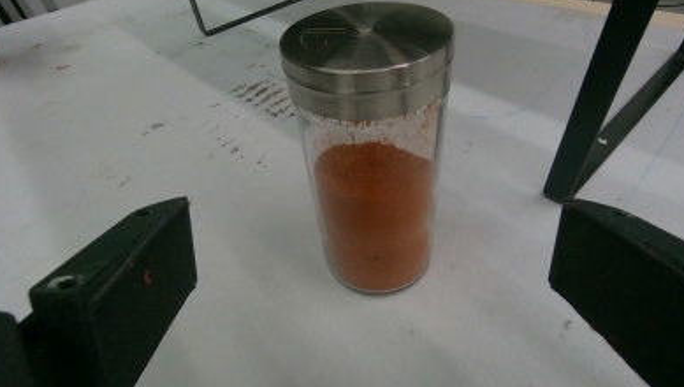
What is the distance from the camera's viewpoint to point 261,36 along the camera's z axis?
1.216 feet

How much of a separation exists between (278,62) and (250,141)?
0.110 meters

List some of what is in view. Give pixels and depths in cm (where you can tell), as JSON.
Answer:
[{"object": "brushed metal lid", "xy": [366, 37], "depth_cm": 10.2}, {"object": "clear glass jar", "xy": [371, 155]}]

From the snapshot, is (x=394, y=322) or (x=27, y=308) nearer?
(x=394, y=322)

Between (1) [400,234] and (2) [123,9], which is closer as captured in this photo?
(1) [400,234]

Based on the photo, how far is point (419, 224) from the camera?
13.5cm

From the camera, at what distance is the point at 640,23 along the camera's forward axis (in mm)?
122

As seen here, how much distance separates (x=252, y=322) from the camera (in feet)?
0.511

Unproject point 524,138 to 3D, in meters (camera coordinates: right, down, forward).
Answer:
(0.105, -0.032, 0.221)

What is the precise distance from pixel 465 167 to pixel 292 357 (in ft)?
0.430

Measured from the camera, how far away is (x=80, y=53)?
1.283 feet

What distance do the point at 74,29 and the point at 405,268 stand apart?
0.514 meters

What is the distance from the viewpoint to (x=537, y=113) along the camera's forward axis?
0.780ft

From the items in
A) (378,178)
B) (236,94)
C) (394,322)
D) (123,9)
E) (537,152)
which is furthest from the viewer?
(123,9)

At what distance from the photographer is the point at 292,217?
0.195 m

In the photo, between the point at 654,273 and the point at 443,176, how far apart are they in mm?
140

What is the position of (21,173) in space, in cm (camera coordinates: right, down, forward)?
(-21.2, -1.3, 24.7)

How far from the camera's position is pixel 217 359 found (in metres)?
0.146
